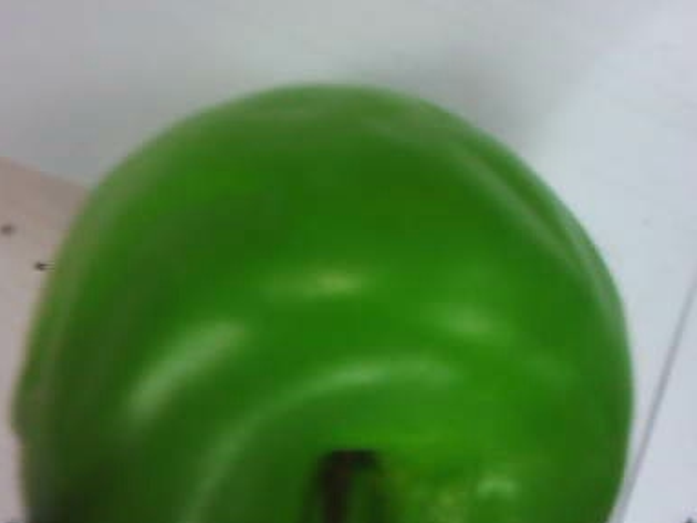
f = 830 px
How far does the camera sit from the surface at (610, 246)?
Options: 9 cm | 16 cm
Answer: 16 cm
Which of these two is further from the camera: the surface at (504, 95), the surface at (404, 208)?
Options: the surface at (504, 95) | the surface at (404, 208)
Answer: the surface at (504, 95)
Does the surface at (612, 35) sit beyond the 8.4 cm mark from the camera?
Options: No | Yes
Answer: Yes
distance camera the surface at (457, 317)
Options: 9 cm | 21 cm | 14 cm | 6 cm
Answer: 9 cm
How far is the surface at (90, 336) from me, looking through this camera?
Options: 5 cm | 18 cm | 35 cm | 9 cm
Answer: 9 cm
How far would I have to move to get from the surface at (404, 208) to the surface at (612, 35) in a straight line?
Options: 16 cm | 7 cm
Answer: 7 cm
Estimate the true distance between the surface at (457, 317) and the surface at (610, 246).
Options: 5 cm | 9 cm
Answer: 9 cm
